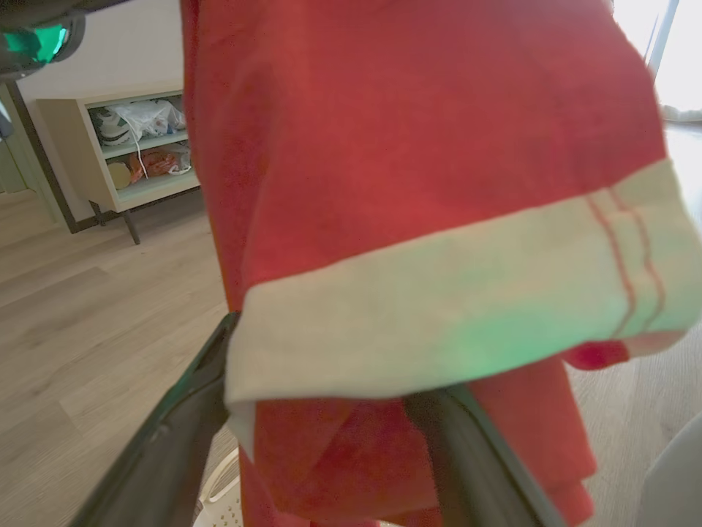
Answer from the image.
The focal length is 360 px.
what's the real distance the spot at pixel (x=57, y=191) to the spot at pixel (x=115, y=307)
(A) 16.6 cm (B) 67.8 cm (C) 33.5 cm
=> B
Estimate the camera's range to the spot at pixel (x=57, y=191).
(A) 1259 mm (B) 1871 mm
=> A
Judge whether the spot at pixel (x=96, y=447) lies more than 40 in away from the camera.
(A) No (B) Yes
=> A
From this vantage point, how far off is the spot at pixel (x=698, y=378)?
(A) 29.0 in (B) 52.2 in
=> A
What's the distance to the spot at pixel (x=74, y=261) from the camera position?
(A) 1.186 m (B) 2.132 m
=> A
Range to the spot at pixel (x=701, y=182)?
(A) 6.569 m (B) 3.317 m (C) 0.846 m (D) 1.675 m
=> D
